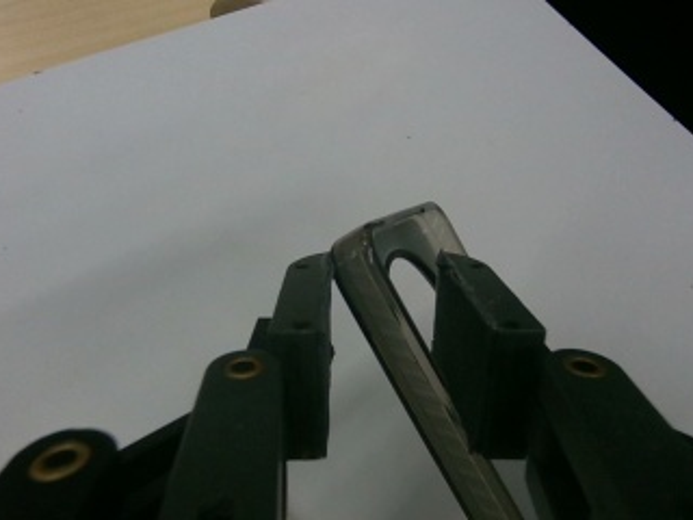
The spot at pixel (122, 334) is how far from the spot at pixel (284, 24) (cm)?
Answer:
23.9
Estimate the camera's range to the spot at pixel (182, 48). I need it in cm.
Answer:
30.0
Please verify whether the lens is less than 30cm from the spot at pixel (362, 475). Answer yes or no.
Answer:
yes
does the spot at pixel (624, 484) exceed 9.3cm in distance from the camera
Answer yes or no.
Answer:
no
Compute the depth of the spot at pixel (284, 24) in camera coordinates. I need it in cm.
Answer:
33.2
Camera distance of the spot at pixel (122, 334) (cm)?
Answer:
21.7
